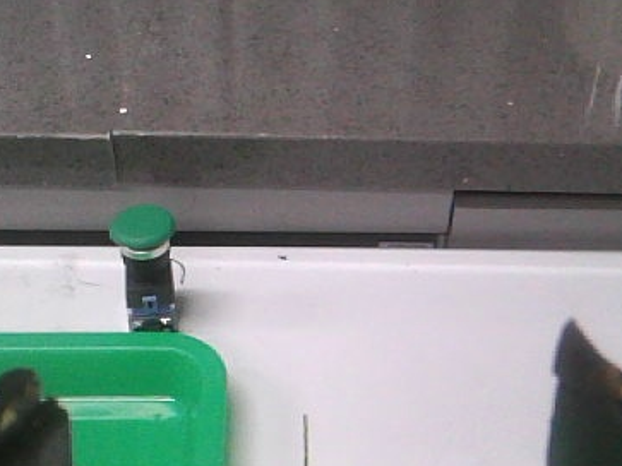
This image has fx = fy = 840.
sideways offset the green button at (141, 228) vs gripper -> 0.090 m to the left, more or less.
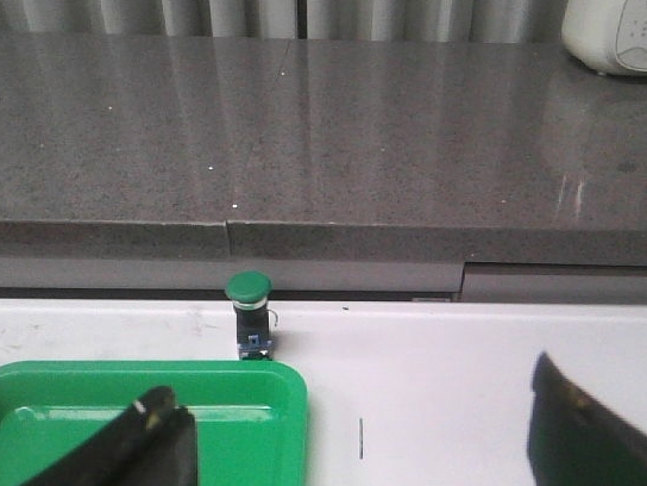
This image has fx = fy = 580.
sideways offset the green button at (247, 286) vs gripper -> 0.088 m to the left, more or less.
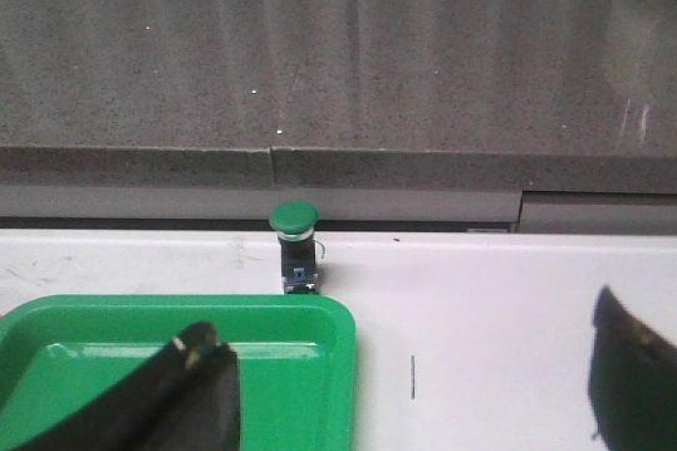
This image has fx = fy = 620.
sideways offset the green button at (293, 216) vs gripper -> 0.088 m to the left, more or less.
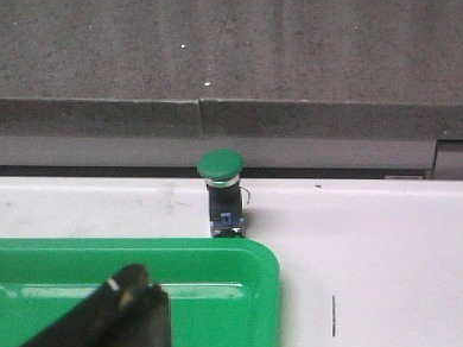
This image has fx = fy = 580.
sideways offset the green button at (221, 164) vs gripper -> 0.088 m to the left, more or less.
